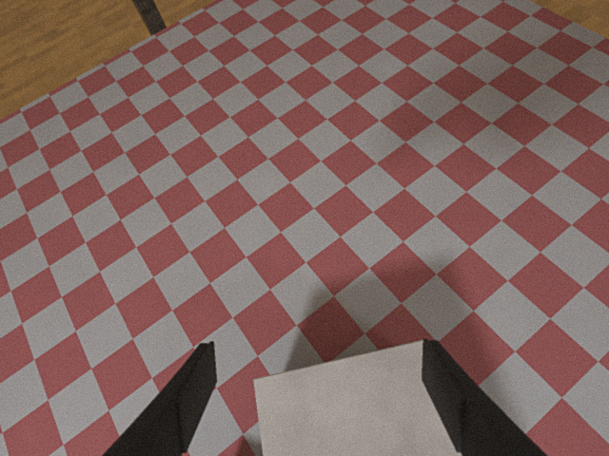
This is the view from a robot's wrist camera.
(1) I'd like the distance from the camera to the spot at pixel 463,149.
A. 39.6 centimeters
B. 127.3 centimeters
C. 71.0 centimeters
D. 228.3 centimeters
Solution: A
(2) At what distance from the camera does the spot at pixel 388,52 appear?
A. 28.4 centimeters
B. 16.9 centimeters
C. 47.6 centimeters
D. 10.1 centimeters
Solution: C
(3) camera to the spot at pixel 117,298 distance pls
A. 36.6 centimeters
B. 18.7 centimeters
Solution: A
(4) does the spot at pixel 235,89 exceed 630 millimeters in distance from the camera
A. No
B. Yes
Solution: A
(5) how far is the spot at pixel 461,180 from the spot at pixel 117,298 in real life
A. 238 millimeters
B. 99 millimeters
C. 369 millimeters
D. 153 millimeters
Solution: C
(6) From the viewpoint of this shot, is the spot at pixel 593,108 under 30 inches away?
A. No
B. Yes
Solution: B
